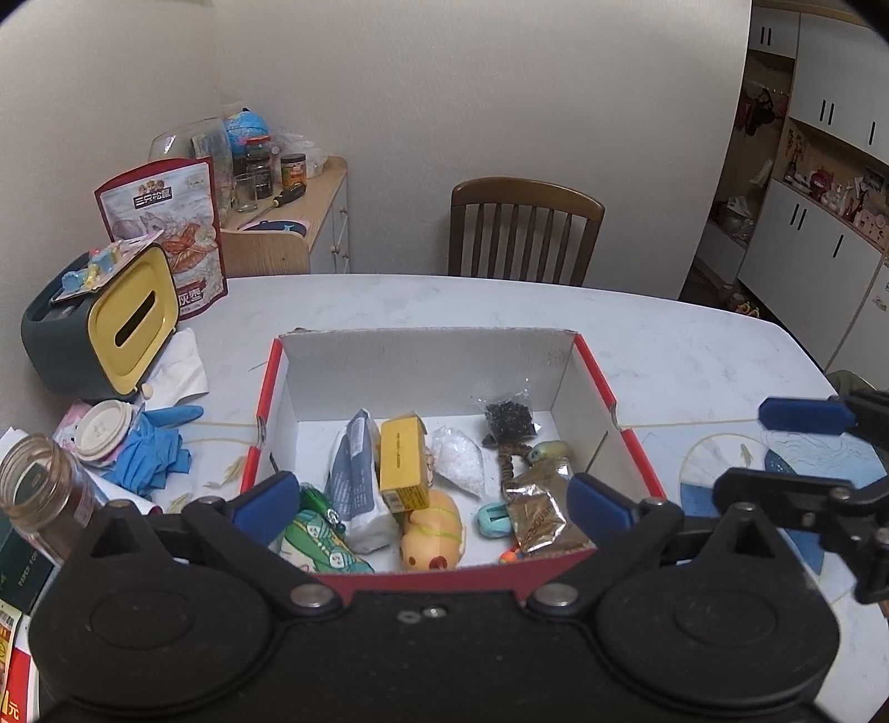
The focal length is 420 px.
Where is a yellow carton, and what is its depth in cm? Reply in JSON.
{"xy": [401, 465], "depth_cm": 29.2}
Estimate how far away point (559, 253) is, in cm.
117.9
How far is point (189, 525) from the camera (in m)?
0.077
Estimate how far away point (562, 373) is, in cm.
40.4
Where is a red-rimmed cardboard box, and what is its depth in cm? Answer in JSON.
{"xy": [589, 362], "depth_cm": 34.7}
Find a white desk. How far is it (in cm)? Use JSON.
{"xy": [695, 345], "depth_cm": 57.1}
